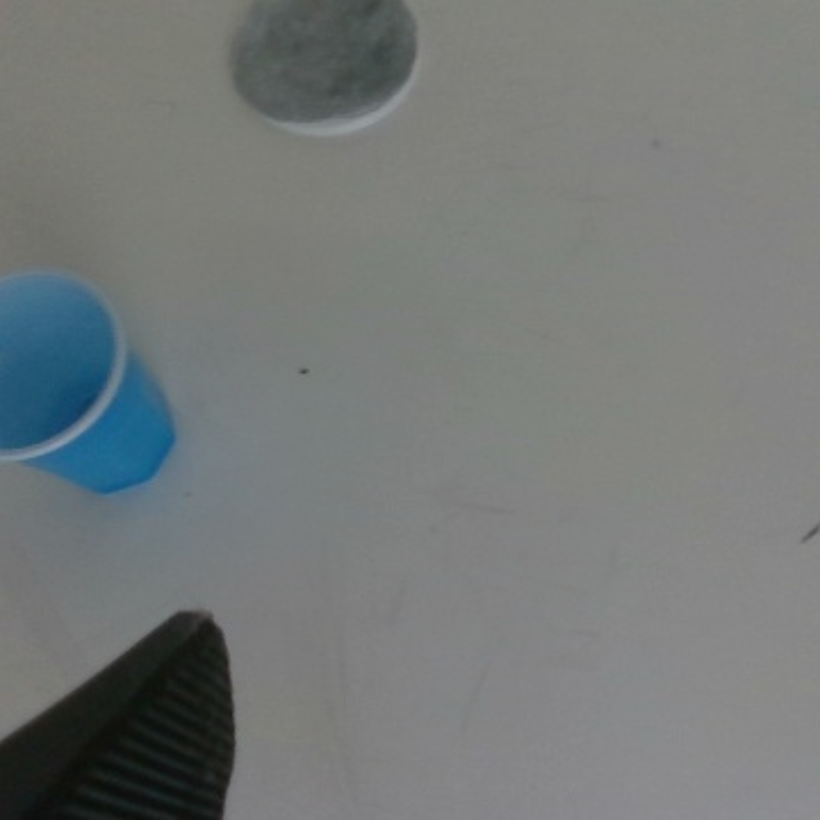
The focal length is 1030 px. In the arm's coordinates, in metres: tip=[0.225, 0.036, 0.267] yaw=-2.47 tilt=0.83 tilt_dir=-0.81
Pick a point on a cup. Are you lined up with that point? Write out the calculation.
Cup: at (46, 379)
Spot straight below the gripper: below the picture
Gap right in the picture: about -0.198 m
Gap up in the picture: about 0.166 m
Picture right, in the arm's axes = (cos(yaw), sin(yaw)) = (cos(-2.47), sin(-2.47)) = (-0.783, -0.622)
Picture up, in the arm's axes = (-sin(yaw), cos(yaw)) = (0.622, -0.783)
Move = gap right * picture right + gap up * picture up = -0.198 * (-0.783, -0.622) + 0.166 * (0.622, -0.783) = (0.258, -0.007) m
New position = tip + move = (0.225, 0.036) + (0.258, -0.007) = (0.483, 0.029) m
Distance to move = sqrt(0.258^2 + (-0.007)^2) = 0.258 m
Lined up (within 0.02 m)? 0.258 >= 0.02, so no
